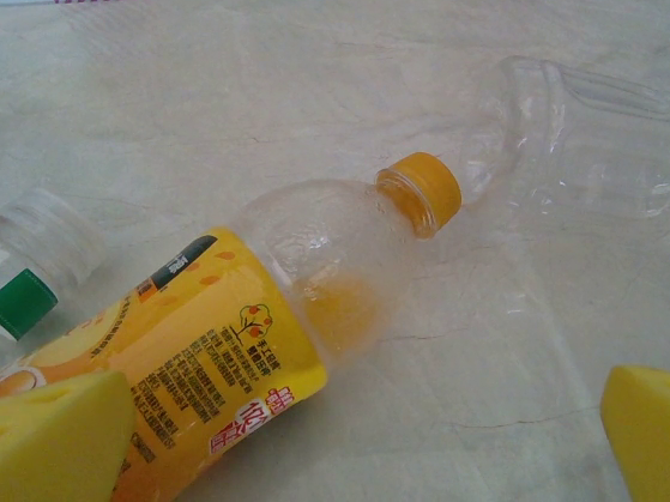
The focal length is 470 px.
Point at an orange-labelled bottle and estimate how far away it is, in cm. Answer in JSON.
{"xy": [209, 333], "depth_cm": 12.2}
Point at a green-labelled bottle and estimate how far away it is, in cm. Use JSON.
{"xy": [17, 276], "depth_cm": 16.6}
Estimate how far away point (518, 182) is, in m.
0.22
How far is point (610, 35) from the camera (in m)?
0.31
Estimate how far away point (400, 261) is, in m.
0.17
